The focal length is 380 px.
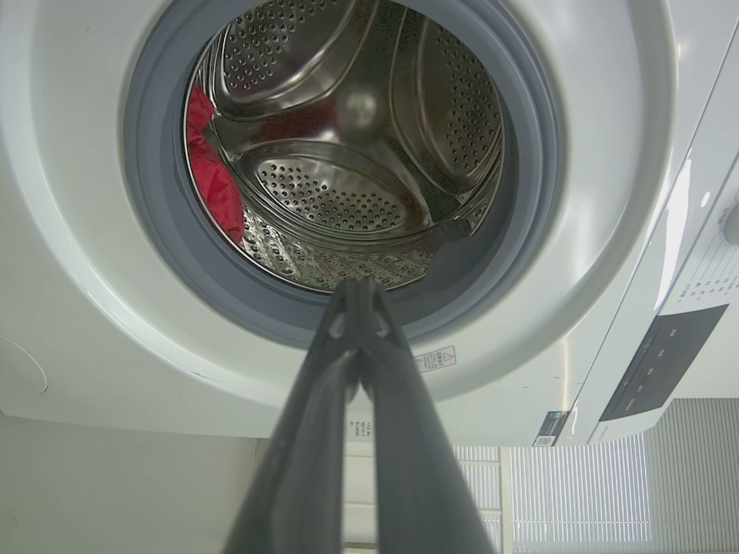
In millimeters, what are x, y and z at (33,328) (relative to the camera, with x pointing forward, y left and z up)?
(377, 345, -53)

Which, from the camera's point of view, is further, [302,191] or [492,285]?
[302,191]

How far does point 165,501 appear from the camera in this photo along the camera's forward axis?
3.009 feet

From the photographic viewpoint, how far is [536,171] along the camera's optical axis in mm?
289

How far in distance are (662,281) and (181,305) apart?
17.67 inches

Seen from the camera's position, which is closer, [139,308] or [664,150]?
[664,150]

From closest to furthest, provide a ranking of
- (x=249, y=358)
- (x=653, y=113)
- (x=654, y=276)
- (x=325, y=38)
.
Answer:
(x=653, y=113) → (x=654, y=276) → (x=249, y=358) → (x=325, y=38)

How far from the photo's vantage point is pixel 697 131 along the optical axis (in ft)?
0.841

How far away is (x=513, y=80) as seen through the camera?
25.3cm

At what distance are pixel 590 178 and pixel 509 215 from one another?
66 mm

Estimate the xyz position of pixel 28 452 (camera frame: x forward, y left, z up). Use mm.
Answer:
(549, 512, -266)

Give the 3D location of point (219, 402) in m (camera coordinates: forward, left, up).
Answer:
(0.424, 0.168, -0.140)

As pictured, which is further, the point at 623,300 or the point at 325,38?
the point at 325,38

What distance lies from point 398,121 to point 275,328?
0.425 metres

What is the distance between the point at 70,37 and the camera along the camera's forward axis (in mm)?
248

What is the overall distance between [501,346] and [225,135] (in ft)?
1.912

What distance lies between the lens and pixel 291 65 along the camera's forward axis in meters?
0.603

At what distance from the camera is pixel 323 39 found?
22.85 inches

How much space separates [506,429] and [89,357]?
466 mm

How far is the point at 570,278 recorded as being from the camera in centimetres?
34.0

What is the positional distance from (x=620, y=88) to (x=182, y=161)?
0.381 metres

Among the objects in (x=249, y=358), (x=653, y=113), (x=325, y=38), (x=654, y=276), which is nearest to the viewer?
(x=653, y=113)

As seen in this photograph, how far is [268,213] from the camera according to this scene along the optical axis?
72.4cm
